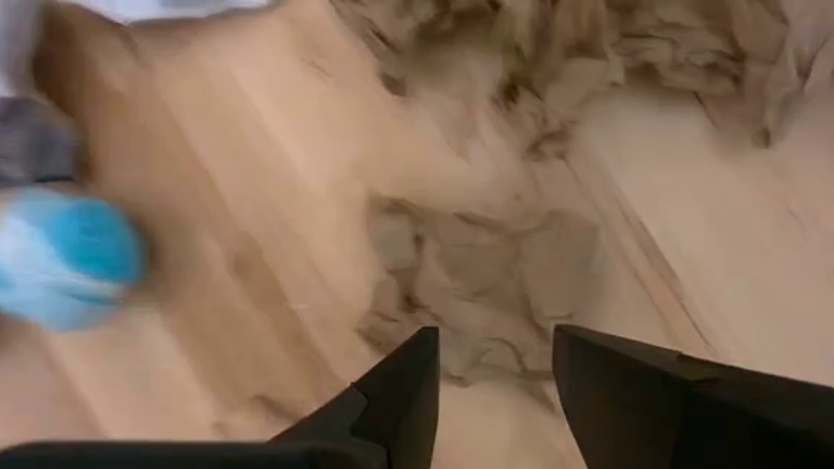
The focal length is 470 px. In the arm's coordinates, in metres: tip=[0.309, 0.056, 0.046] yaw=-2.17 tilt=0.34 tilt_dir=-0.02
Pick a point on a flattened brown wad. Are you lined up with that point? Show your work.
Flattened brown wad: at (485, 282)
Spot straight below the gripper: (511, 305)
Offset right in the image ~ -0.009 m
Offset up in the image ~ 0.007 m
Image right, in the arm's axes = (cos(yaw), sin(yaw)) = (cos(-2.17), sin(-2.17)) = (-0.564, -0.826)
Image up, in the arm's axes = (-sin(yaw), cos(yaw)) = (0.826, -0.564)
Move = offset right * image right + offset up * image up = -0.009 * (-0.564, -0.826) + 0.007 * (0.826, -0.564) = (0.011, 0.003) m
New position = tip + move = (0.309, 0.056) + (0.011, 0.003) = (0.320, 0.059) m
Distance to move = sqrt(0.011**2 + 0.003**2) = 0.011 m
Lined up (within 0.02 m)? 0.011 < 0.02, so yes
